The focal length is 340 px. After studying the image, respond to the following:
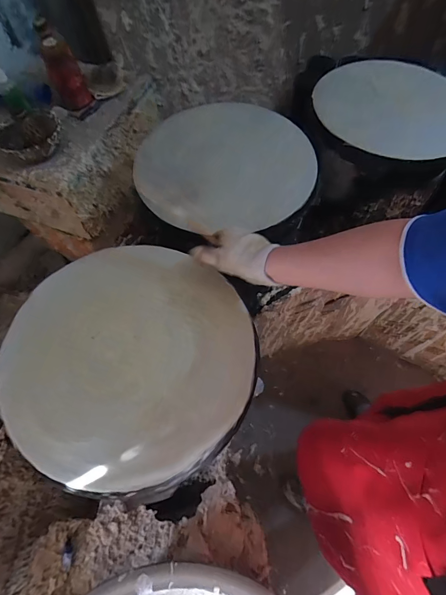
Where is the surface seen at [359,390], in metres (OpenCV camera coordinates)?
(0.567, 0.384, 1.391)

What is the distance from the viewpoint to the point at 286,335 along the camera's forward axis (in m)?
1.190

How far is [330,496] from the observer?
0.604 metres

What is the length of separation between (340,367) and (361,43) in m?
1.534

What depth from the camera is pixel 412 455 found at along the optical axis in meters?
0.414

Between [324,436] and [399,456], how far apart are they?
222mm

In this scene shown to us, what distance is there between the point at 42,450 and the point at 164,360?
200 mm

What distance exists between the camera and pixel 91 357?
526 millimetres

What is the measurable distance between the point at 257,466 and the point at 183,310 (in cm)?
93.1

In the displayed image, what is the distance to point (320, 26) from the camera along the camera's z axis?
144.0cm

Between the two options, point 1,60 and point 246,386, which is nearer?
point 246,386

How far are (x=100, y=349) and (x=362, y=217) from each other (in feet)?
2.437

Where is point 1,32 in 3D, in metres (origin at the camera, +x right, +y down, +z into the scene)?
(-0.732, -0.878, 1.147)

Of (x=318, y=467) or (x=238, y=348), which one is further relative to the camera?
(x=318, y=467)

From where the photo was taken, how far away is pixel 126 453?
471 mm

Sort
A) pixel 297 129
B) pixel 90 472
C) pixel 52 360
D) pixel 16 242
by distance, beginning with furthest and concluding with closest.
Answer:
pixel 16 242 → pixel 297 129 → pixel 52 360 → pixel 90 472

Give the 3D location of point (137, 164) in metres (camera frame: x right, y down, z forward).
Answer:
(-0.180, -0.281, 0.721)

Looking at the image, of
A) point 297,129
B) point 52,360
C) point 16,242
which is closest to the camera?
point 52,360

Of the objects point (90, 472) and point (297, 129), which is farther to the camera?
point (297, 129)

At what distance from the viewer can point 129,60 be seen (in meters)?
1.212

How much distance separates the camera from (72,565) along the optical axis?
0.633m

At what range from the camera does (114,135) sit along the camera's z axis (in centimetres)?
85.1

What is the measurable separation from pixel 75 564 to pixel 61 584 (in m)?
0.034
